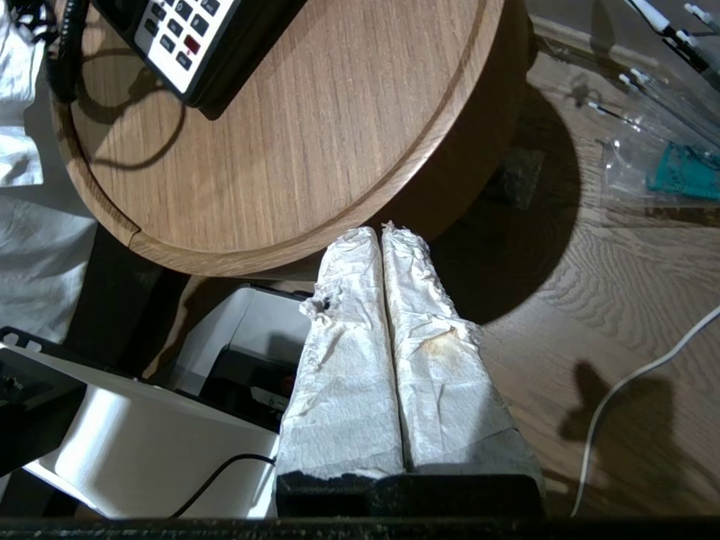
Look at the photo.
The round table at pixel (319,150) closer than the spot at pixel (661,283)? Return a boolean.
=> True
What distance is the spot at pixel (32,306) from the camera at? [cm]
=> About 71.3 centimetres.
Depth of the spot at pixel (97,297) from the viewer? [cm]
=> About 84.6 centimetres.
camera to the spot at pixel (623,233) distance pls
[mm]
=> About 792 millimetres.
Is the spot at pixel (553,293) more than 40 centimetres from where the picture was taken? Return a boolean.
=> True
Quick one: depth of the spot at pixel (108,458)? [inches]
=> About 12.1 inches.
